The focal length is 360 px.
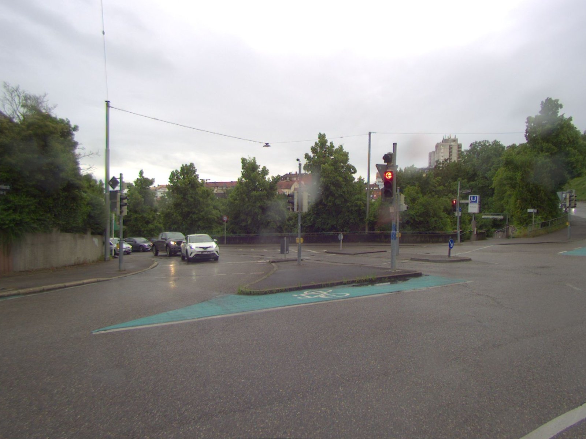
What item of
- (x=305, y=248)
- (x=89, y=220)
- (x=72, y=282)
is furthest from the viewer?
(x=305, y=248)

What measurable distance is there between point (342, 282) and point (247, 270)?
4.71 metres

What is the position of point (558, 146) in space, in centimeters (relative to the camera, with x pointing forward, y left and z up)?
(3325, -2377, 628)

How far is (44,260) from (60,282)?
567cm

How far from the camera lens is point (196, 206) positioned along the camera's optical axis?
43.9 meters

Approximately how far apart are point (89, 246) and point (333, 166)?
72.5ft

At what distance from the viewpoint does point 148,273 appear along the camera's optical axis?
13064 mm

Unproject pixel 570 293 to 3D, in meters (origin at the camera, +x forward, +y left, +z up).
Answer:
(7.93, -5.94, -1.53)

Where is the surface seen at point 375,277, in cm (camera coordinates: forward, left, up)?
(1038, -234, -159)

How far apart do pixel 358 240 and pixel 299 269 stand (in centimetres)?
1882

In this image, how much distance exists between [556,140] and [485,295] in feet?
108

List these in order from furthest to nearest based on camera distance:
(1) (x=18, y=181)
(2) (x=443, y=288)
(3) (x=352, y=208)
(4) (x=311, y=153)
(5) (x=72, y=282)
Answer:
(4) (x=311, y=153), (3) (x=352, y=208), (1) (x=18, y=181), (5) (x=72, y=282), (2) (x=443, y=288)

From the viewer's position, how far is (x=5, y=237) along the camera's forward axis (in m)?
12.8

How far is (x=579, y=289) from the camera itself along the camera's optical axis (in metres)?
8.43

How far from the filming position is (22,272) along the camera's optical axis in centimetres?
1227

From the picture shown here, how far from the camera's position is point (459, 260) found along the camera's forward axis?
14.8 meters

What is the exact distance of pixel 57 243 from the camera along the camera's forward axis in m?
15.4

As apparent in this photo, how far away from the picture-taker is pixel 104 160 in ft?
67.0

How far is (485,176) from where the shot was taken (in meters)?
79.9

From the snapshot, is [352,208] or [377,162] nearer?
[377,162]

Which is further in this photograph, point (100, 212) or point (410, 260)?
point (100, 212)

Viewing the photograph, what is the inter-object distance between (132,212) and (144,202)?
280cm
